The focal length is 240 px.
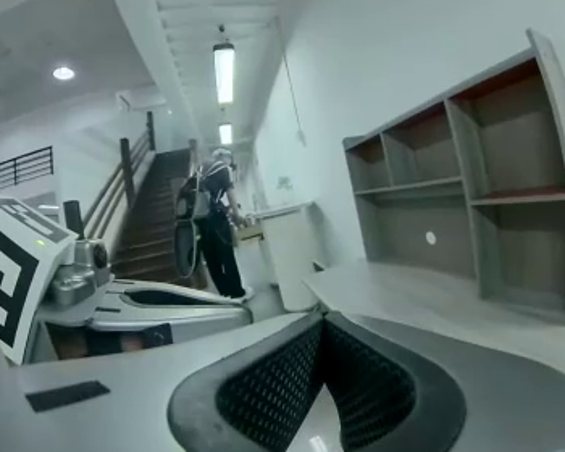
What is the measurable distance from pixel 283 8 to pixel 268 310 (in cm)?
244.9

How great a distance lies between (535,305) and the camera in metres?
0.38

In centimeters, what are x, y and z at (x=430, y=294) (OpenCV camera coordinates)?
(43.3, 22.2, 64.7)

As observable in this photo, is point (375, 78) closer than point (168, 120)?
Yes

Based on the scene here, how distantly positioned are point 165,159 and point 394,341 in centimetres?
521.4

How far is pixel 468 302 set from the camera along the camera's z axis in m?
0.53

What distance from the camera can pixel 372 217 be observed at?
42.46 inches

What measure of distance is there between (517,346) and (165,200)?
438.5 cm

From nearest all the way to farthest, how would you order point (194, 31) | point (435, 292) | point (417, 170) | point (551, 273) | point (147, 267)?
point (551, 273), point (435, 292), point (417, 170), point (194, 31), point (147, 267)

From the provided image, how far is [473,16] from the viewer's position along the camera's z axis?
1.216 ft

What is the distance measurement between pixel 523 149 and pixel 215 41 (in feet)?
8.74

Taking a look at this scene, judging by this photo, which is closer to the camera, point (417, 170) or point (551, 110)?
point (551, 110)

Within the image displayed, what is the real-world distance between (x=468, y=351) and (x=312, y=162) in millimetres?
1784

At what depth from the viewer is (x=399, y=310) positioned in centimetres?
62.6

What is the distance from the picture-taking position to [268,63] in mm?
2242

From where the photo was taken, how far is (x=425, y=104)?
530 mm

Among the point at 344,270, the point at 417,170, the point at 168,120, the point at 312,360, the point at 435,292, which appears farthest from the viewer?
the point at 168,120

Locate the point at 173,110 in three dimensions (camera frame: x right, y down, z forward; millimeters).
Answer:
(-1492, -1459, 2970)

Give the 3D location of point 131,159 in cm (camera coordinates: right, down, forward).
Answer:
(-280.7, -112.9, 418.7)

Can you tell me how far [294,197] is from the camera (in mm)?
2290

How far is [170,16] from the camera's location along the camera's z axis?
5.283 feet

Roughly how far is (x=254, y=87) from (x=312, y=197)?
2079 millimetres

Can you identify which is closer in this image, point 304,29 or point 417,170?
point 417,170
